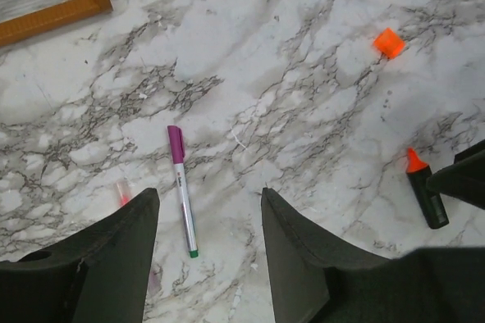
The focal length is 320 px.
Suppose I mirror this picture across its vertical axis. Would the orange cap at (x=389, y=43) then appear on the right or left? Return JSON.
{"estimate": "left"}
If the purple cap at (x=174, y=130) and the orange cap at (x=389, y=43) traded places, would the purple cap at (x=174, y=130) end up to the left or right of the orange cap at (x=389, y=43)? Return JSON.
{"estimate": "right"}
